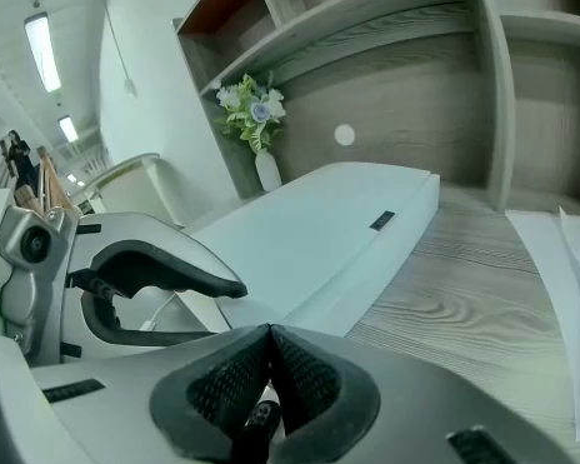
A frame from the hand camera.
camera-to-point (414,268) distance (inches) = 7
real distance point (414,268) to point (215,100) (inches) = 24
point (244,73) depth estimate (inches) = 14
nearer the camera, point (393,113) or point (220,215) = point (393,113)
